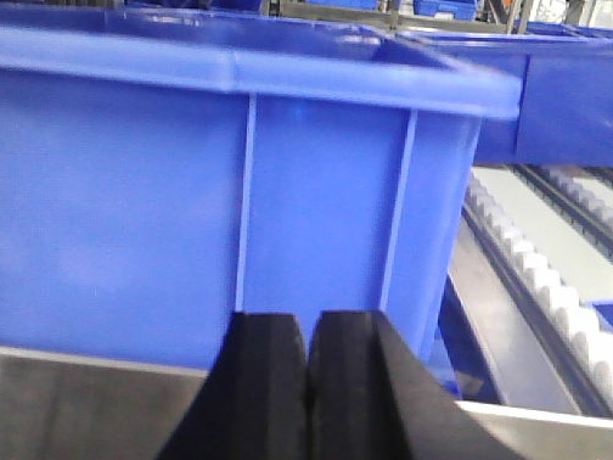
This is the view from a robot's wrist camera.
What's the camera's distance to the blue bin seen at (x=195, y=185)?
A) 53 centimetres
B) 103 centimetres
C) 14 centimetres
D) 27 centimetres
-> D
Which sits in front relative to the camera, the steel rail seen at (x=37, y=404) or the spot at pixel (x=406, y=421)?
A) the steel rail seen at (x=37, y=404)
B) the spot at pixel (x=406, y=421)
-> B
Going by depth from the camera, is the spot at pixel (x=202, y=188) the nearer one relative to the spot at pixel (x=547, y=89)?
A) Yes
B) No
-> A
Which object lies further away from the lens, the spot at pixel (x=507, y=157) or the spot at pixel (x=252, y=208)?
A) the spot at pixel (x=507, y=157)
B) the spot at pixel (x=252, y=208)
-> A
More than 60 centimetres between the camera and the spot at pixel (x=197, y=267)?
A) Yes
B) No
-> B
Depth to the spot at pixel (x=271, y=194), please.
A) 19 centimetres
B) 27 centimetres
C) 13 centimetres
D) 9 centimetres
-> B
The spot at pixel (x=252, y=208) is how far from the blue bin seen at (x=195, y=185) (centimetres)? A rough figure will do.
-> 3 centimetres
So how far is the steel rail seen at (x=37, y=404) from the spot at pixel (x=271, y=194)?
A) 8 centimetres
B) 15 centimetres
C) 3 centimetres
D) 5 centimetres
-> B
